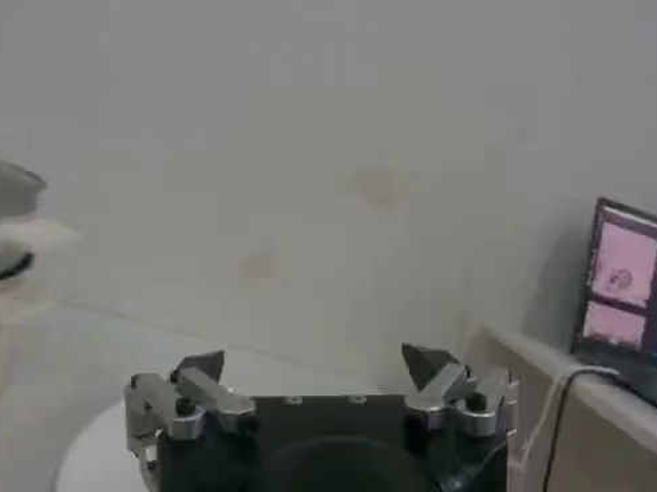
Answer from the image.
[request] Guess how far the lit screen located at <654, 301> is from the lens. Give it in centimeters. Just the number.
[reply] 73.8
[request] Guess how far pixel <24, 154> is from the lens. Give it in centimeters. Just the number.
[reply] 61.6
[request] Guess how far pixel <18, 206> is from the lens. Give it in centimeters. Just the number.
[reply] 32.4
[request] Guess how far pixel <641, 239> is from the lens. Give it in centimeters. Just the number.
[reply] 74.0
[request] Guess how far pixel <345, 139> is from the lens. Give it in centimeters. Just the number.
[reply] 69.8
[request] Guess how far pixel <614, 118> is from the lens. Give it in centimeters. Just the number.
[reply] 77.4
